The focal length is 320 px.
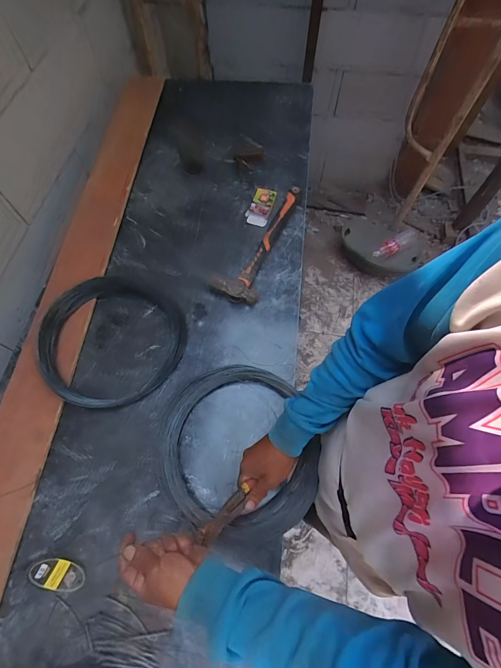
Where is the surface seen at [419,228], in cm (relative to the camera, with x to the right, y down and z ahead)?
(95.5, -59.8, 183.0)

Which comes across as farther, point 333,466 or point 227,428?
point 227,428

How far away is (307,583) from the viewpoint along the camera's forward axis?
113.7cm

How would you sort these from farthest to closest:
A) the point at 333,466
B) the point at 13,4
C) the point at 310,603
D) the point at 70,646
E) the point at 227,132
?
the point at 227,132, the point at 13,4, the point at 70,646, the point at 333,466, the point at 310,603

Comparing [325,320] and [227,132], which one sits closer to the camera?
[227,132]

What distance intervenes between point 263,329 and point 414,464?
47.4 cm

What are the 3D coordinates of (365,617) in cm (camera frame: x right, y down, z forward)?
(12.9, 32.0, 36.6)

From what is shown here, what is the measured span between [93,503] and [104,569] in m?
0.10

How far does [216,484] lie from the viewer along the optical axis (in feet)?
1.96

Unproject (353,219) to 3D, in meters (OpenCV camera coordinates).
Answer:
(0.588, -0.652, 1.845)

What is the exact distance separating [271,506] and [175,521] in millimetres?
173

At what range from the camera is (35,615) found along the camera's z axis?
52.0 cm

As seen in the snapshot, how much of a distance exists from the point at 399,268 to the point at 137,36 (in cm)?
138.0

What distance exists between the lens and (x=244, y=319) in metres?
0.73

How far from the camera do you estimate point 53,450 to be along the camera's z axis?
0.62 meters

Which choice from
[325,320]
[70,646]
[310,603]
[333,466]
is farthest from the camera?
[325,320]

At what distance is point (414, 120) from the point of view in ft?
5.02

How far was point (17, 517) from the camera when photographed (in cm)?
56.5

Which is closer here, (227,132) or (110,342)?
(110,342)

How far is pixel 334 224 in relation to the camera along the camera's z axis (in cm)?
183.3

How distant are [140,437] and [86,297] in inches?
13.10

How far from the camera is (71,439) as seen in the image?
2.053 ft

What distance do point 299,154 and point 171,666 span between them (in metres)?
1.13
